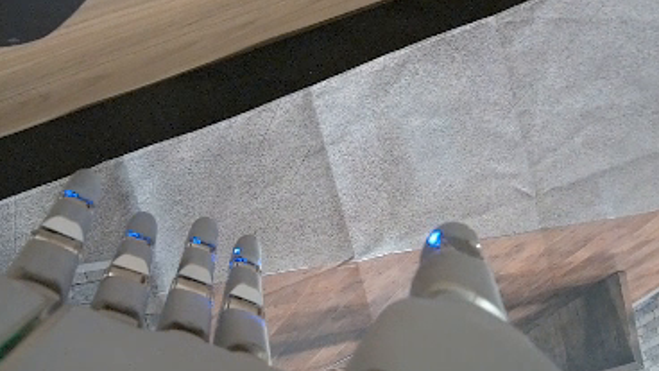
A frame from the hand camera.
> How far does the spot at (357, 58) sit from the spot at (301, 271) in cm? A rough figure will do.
25
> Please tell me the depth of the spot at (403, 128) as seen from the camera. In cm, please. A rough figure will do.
49
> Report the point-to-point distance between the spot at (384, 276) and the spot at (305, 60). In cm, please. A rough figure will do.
26
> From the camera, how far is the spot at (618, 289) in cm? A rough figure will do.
54
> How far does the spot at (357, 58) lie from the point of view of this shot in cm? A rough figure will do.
51
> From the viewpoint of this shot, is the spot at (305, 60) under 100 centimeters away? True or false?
true
